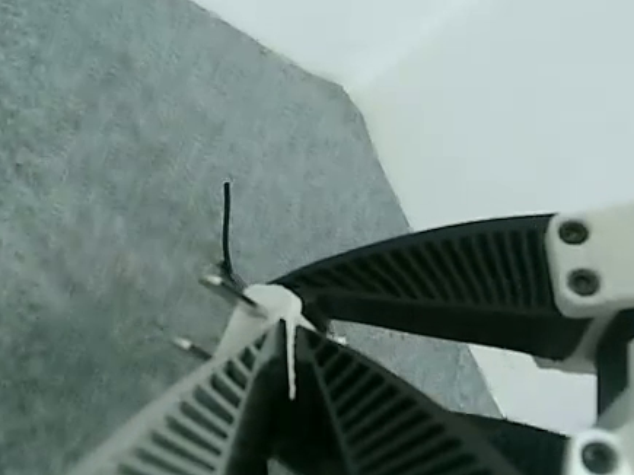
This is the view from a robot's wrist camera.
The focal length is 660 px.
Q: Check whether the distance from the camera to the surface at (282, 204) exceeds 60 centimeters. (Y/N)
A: N
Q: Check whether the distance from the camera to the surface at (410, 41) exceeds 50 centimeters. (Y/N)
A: Y
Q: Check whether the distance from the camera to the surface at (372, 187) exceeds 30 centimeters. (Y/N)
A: Y
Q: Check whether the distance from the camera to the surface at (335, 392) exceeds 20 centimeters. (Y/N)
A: N
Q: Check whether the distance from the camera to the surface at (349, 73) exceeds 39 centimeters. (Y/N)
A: Y
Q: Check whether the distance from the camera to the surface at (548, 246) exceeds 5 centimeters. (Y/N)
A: Y
